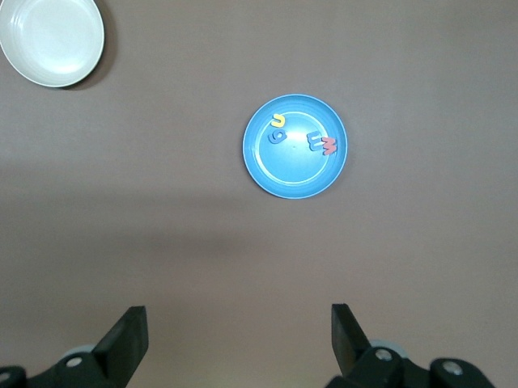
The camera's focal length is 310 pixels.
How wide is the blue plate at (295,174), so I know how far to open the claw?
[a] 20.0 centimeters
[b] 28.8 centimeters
a
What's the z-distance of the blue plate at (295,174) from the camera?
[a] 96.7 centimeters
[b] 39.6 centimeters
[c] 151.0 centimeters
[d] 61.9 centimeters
d
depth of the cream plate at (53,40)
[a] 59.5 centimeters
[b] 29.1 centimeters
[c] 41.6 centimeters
a
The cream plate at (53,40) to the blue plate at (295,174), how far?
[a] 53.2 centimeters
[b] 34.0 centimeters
a
